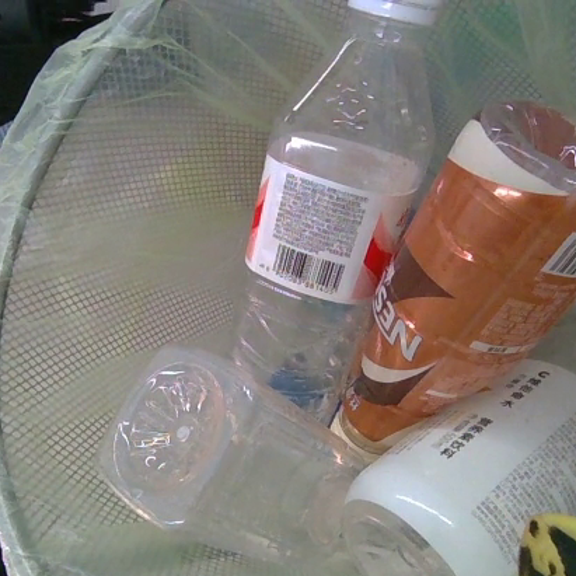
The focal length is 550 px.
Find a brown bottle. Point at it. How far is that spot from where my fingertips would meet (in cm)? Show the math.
Where the fingertips would meet: pixel (246, 545), depth ≈ 9.3 cm
Brown bottle: pixel (489, 266), depth ≈ 16.8 cm
Forward = object depth - fingertip depth = 16.8 - 9.3 = 7.5 cm
Right of the fingertips ≈ 7.6 cm
Down from the fingertips ≈ -5.7 cm
Distance = sqrt(forward^2 + right^2 + down^2) = sqrt(7.5^2 + 7.6^2 + (-5.7)^2) = 12.1 cm
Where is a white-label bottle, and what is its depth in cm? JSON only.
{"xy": [496, 491], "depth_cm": 18.3}
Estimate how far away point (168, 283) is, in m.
0.286
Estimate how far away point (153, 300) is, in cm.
28.0
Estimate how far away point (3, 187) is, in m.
0.225
